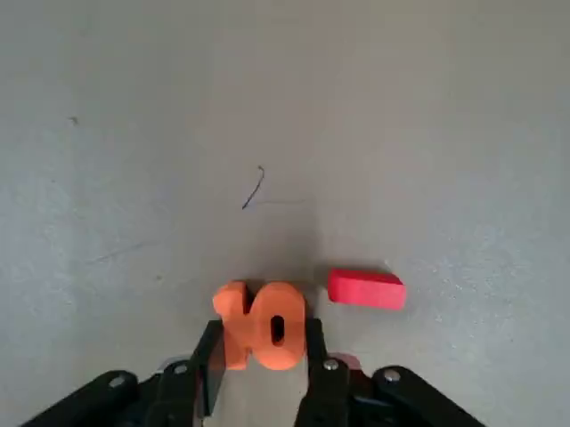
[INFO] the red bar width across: 1.4 cm.
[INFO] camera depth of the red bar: 14.4 cm.
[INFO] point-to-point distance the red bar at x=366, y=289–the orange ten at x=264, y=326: 4.6 cm.
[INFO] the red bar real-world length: 3.2 cm.
